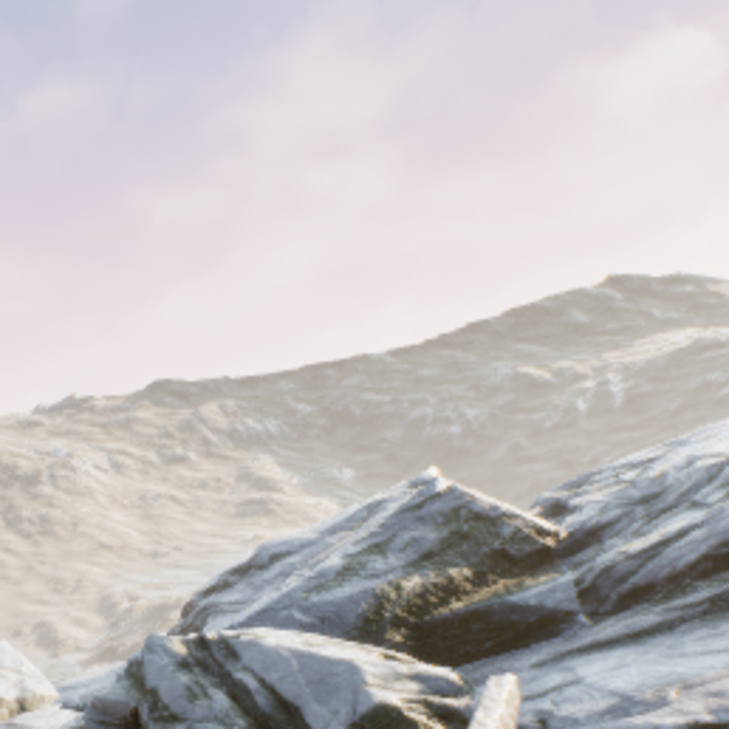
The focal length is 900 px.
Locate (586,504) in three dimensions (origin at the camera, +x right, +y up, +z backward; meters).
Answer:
(5.55, -3.95, -25.36)

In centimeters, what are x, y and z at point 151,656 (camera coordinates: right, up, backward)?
(-385, -538, -1554)

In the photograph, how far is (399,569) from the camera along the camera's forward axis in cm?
1993

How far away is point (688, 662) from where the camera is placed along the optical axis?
51.7ft

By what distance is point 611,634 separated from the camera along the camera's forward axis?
58.4 feet

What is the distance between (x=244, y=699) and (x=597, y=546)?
33.8ft

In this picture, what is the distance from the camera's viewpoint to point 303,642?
15.8 m

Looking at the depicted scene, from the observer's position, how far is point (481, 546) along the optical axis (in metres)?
21.4

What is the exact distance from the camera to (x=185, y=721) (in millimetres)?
14144

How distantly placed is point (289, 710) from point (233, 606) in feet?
27.5

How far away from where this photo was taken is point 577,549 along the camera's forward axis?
73.1ft

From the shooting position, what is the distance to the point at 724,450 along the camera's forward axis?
23.1m

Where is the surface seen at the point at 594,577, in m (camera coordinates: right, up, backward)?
(4.67, -4.69, -20.12)

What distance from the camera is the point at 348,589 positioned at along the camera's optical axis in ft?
62.4
